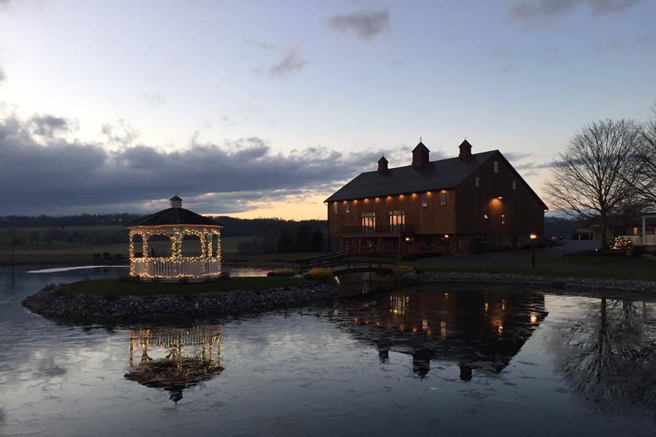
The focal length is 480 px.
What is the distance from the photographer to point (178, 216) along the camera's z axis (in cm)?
2908

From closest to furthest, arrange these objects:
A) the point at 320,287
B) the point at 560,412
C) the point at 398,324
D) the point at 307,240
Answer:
the point at 560,412 < the point at 398,324 < the point at 320,287 < the point at 307,240

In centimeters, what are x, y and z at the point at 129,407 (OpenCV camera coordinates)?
(-441, 421, 1070)

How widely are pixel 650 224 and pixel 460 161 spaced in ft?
89.1

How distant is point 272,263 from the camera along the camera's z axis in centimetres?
6412

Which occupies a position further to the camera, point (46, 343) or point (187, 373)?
point (46, 343)

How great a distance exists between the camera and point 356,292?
114 ft

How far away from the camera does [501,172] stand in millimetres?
58406

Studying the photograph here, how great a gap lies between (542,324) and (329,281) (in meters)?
16.7

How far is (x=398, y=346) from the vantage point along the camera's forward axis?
16609 millimetres

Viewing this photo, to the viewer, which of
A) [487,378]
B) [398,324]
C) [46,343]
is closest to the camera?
[487,378]

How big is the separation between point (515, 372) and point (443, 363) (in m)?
2.02

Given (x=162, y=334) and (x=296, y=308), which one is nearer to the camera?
(x=162, y=334)

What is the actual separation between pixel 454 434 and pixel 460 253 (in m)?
46.5

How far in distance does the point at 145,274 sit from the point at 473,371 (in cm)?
2167

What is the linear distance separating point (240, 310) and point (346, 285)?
16.6m

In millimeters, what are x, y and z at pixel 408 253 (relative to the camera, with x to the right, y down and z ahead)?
(9690, 4211, 57688)

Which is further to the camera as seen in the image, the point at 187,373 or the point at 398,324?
the point at 398,324

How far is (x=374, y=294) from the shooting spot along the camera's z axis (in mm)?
33031

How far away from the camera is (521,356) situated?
49.5ft

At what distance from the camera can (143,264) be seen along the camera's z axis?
29188mm

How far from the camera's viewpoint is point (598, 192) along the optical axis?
160 feet

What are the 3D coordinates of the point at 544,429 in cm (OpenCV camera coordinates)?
(415, 406, 926)
